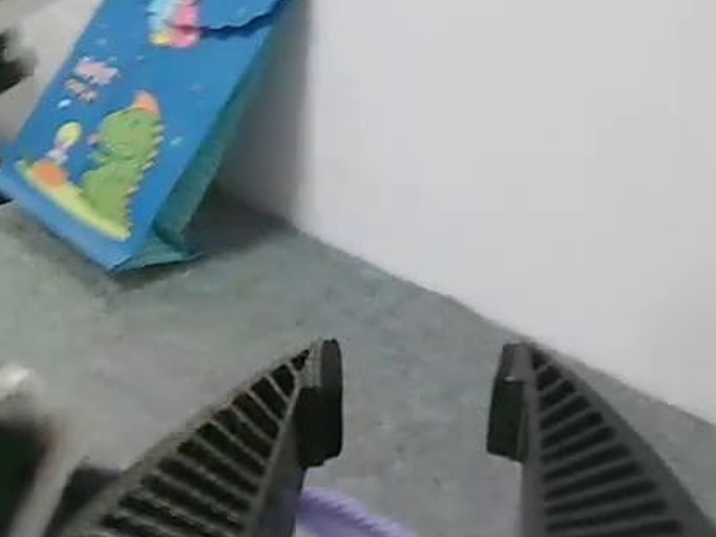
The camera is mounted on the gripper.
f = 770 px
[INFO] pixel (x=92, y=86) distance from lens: 67 cm.
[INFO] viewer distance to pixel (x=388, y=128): 60 cm.
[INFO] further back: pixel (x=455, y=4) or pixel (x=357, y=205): Pixel (x=357, y=205).
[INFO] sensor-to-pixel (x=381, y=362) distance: 54 cm.
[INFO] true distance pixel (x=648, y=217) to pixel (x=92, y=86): 47 cm.
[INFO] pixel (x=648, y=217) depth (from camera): 49 cm.
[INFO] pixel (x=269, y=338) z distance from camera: 55 cm.
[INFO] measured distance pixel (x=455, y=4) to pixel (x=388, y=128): 12 cm.
